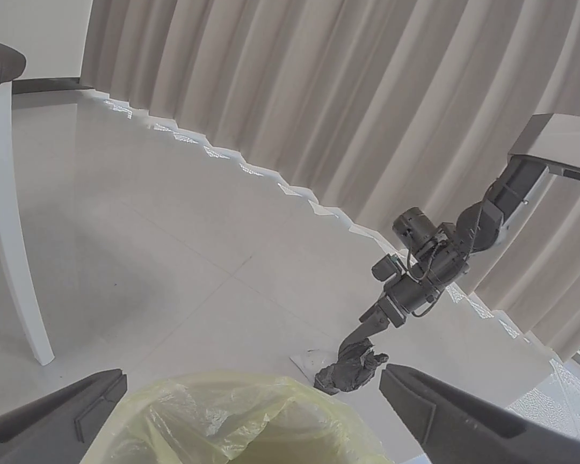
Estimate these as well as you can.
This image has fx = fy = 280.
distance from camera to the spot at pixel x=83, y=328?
39.8cm
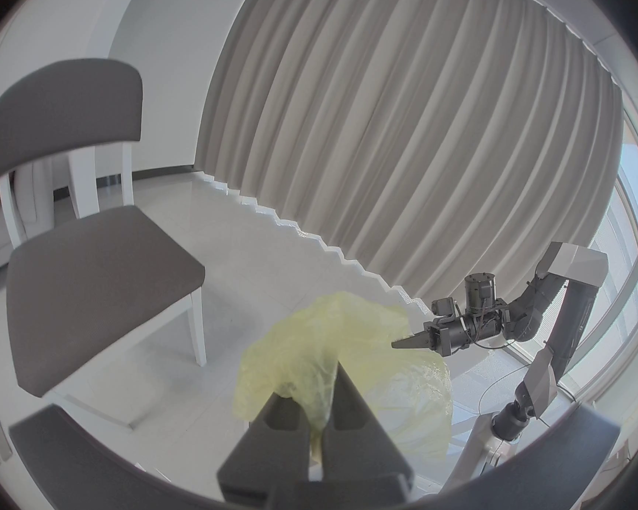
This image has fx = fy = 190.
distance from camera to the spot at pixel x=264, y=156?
144.8cm
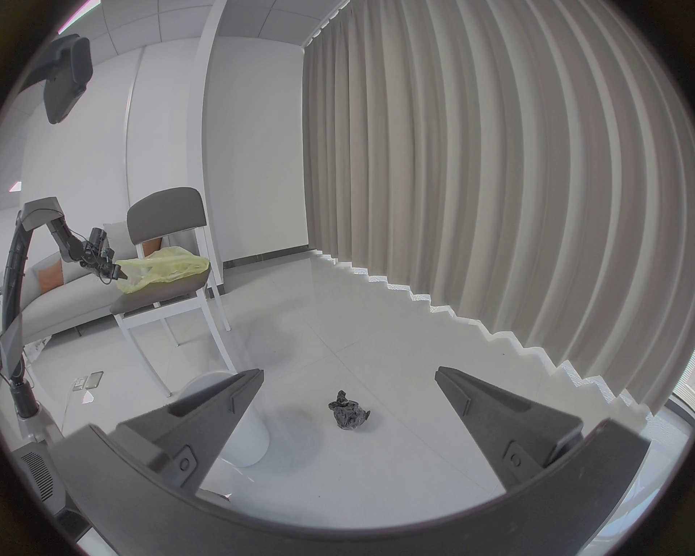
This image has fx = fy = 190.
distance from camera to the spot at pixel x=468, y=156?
75.0cm
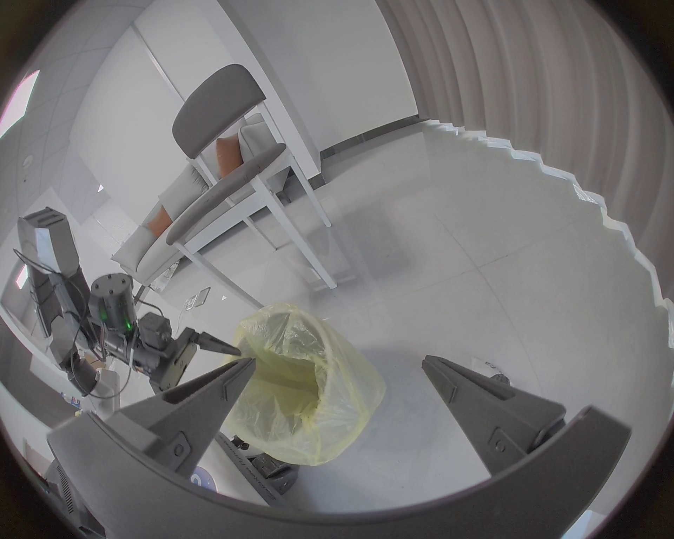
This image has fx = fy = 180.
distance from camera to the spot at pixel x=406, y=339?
42.1cm
